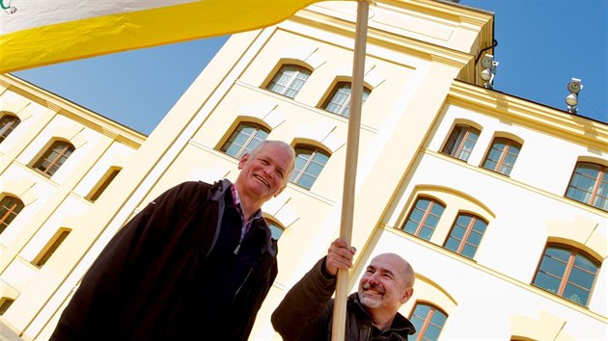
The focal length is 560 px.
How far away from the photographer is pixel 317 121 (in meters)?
15.2

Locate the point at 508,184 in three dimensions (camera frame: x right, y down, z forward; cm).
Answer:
(489, 33, 1331)

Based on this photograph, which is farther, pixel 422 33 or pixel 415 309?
pixel 422 33

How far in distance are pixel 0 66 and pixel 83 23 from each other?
0.48 metres

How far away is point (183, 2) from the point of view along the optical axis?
325 centimetres

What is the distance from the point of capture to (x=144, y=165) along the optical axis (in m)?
15.8

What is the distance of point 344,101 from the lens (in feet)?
52.0

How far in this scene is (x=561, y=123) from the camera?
1387cm

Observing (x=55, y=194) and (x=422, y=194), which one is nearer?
(x=422, y=194)

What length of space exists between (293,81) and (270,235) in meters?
13.8

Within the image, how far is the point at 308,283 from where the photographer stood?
11.1 feet

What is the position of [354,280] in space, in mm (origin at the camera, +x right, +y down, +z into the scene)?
(1139, 2483, 12500)

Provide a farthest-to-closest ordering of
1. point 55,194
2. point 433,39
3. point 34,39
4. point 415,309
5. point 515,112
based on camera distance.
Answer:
point 55,194 → point 433,39 → point 515,112 → point 415,309 → point 34,39

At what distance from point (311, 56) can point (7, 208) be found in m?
13.2

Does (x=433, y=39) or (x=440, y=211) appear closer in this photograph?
(x=440, y=211)

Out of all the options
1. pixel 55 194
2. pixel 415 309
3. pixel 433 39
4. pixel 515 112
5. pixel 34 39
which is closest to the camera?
pixel 34 39

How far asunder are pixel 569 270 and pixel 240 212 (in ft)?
36.7

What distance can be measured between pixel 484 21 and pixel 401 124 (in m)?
5.01

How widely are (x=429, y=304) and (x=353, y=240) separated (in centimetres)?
223

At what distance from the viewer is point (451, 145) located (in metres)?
14.6

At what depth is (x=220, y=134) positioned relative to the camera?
15828mm

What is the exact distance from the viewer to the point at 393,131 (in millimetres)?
14688

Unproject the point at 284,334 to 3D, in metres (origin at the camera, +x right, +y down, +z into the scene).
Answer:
(-0.13, 1.06, 3.57)
